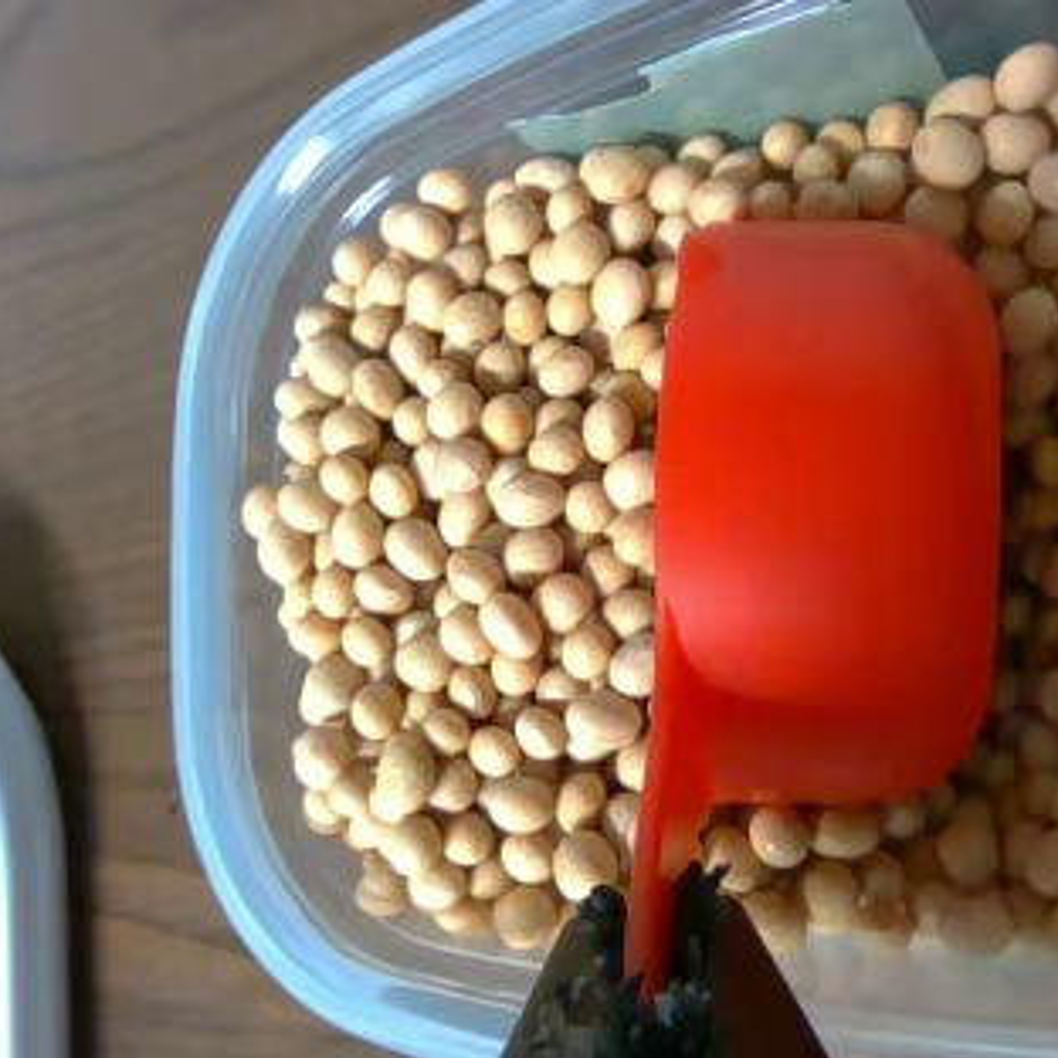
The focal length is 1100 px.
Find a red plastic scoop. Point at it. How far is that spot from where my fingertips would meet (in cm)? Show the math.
Where the fingertips would meet: at (621, 1008), depth ≈ 9.5 cm
Red plastic scoop: at (825, 442), depth ≈ 9.7 cm
Ahead = object depth - fingertip depth = 9.7 - 9.5 = 0.2 cm
Right of the fingertips ≈ 1.8 cm
Down from the fingertips ≈ -4.9 cm
Total distance = √(ahead² + right² + down²) = √(0.2² + 1.8² + (-4.9)²) = 5.2 cm
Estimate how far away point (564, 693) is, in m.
0.129
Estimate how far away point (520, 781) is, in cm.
12.9
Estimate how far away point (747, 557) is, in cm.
9.7
